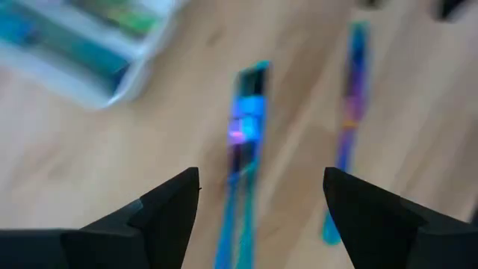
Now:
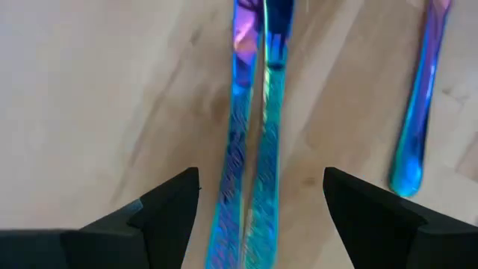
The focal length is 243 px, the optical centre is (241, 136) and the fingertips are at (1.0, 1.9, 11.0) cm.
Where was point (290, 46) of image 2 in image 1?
[260, 154]
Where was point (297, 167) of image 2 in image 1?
[267, 223]
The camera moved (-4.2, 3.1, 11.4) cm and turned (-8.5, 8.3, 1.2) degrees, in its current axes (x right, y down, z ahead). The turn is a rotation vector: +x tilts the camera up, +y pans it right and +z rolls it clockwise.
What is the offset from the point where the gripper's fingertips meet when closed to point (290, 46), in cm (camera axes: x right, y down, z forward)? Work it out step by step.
Same point in image 1: (260, 154)
Lens distortion: small
Without the rotation = (260, 154) rotated by (8.5, -8.3, -1.2) degrees = (225, 118)
Disparity in y = 118 - 46 = 72 px
Pixels from centre = 118 - 136 = -18 px
Depth = (focal length × move down - pixels from centre × move ahead) / disparity = (243 × 3.1 - (-18) × 11.4) / 72 = (753.3 - (-205.2)) / 72 = 958.5 / 72 = 13.3 cm
Right of the camera = (x - centre x) × depth / focal length = (290 - 241) × 13.3 / 243 = 2.7 cm
Down from the camera = (y - centre y) × depth / focal length = (46 - 136) × 13.3 / 243 = -4.9 cm
From the fingertips = (right, down, depth) - fingertips = (2.7, -4.9, 13.3) - (1.0, 1.9, 11.0) = (1.7, -6.8, 2.3) cm
Between the fingers? no
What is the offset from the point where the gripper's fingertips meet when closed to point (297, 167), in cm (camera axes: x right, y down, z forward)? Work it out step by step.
Same point in image 1: (267, 223)
Lens distortion: small
Without the rotation = (267, 223) rotated by (8.5, -8.3, -1.2) degrees = (233, 184)
Disparity in x = 233 - 297 = -64 px
Pixels from centre = 233 - 241 = -8 px
Depth = (focal length × move right - pixels from centre × move ahead) / disparity = (243 × (-4.2) - (-8) × 11.4) / (-64) = (-1020.6 - (-91.2)) / (-64) = -929.4 / (-64) = 14.5 cm
Right of the camera = (x - centre x) × depth / focal length = (297 - 241) × 14.5 / 243 = 3.3 cm
Down from the camera = (y - centre y) × depth / focal length = (167 - 136) × 14.5 / 243 = 1.8 cm
From the fingertips = (right, down, depth) - fingertips = (3.3, 1.8, 14.5) - (1.0, 1.9, 11.0) = (2.3, -0.1, 3.5) cm
Between the fingers? no
